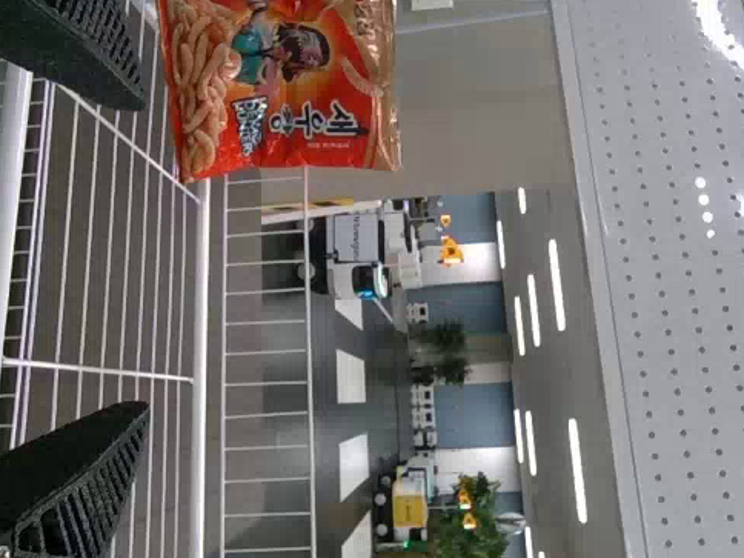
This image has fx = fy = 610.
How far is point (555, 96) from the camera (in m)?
1.67
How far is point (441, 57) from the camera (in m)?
1.68
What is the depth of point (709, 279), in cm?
50.5
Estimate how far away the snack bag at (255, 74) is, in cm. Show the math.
Real size ≈ 19.1 cm
Edge pixels: (166, 79), (393, 67)
Apparent size = √((393 − 166)² + (79 − 67)²) = 227 px
Depth = focal length × real size / apparent size = 610 × 19.1 / 227 = 51.3 cm
